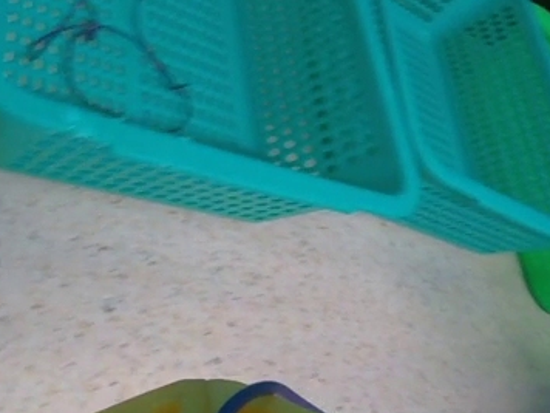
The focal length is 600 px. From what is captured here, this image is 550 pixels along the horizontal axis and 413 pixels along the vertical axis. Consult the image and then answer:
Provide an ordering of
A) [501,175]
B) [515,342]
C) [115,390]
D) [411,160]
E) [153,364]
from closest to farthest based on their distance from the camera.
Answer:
[115,390], [153,364], [411,160], [515,342], [501,175]

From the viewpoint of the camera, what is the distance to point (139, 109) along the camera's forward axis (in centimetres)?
38.0

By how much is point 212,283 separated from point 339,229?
0.449 ft

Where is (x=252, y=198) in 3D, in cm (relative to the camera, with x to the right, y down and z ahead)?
(-1.3, -0.4, 34.1)

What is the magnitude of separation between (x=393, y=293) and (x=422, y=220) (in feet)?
0.20

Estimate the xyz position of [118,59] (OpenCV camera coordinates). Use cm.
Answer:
(-10.4, -9.7, 38.6)

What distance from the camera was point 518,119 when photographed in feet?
2.02

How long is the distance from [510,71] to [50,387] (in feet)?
1.79

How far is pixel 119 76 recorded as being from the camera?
381mm

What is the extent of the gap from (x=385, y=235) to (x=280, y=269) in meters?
0.13

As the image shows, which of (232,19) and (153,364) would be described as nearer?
(153,364)

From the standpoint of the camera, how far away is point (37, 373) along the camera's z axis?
27.5cm

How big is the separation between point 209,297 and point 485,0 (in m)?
0.50

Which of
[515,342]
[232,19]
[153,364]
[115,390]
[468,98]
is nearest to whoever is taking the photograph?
[115,390]

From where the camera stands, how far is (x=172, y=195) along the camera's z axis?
340 millimetres

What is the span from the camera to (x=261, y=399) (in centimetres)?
8.3

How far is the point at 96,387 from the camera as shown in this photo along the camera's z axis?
29.2 centimetres

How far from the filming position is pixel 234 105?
0.44m

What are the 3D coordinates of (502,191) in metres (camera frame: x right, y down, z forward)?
(0.213, -0.015, 0.597)

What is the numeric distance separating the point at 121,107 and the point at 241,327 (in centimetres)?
15.6

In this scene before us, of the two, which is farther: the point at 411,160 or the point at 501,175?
the point at 501,175

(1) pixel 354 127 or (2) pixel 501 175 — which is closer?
(1) pixel 354 127

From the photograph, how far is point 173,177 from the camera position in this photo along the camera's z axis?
0.993 feet
